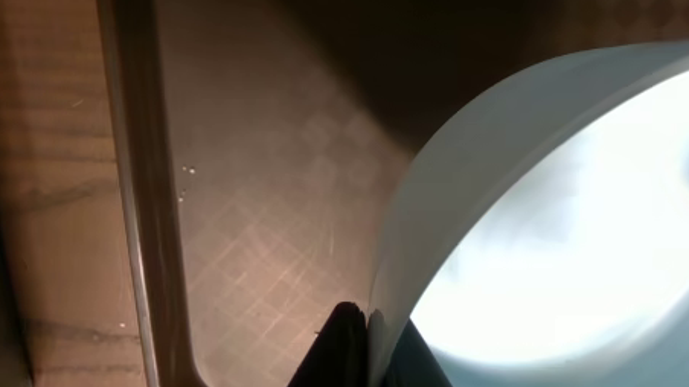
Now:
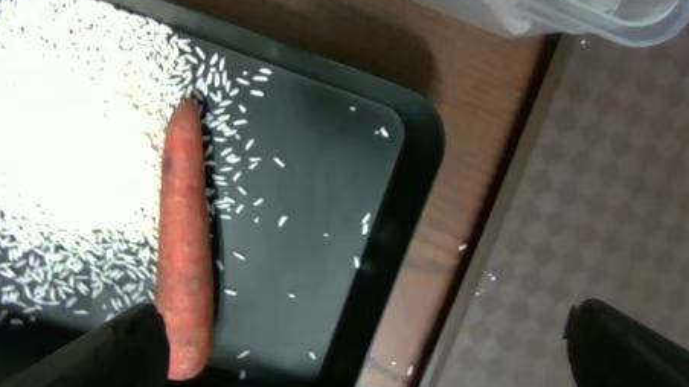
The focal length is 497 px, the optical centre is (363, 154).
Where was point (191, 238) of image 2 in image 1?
out of view
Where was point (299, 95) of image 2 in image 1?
out of view
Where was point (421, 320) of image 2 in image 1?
[128, 260]
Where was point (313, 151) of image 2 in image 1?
out of view
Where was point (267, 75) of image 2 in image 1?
out of view
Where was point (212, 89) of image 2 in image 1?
out of view
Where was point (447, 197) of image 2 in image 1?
[66, 85]
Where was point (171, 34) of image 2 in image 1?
out of view
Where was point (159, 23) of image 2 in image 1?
out of view
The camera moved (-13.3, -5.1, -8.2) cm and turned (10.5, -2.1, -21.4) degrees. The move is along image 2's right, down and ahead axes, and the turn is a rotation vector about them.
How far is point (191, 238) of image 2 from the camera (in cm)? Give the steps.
Match in image 1: out of view, so can't triangulate
Estimated depth ≈ 23.0 cm
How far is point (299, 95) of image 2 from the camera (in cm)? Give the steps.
Match in image 1: out of view, so can't triangulate
Estimated depth ≈ 24.7 cm
